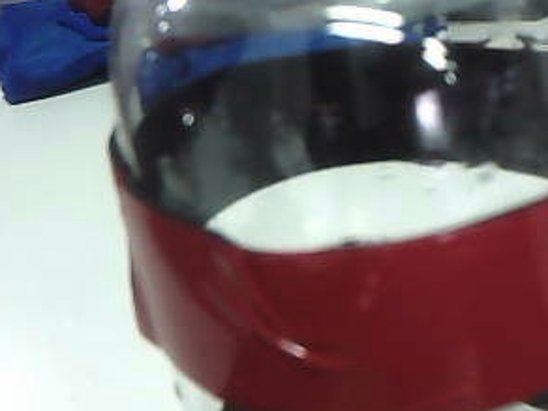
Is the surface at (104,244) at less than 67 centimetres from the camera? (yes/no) Yes
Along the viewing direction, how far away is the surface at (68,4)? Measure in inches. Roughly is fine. 20 inches
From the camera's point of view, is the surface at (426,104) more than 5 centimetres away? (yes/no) Yes
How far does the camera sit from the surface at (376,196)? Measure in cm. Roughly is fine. 8 centimetres
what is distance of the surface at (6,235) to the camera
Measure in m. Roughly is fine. 0.32 metres
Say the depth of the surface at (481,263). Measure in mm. 69 millimetres
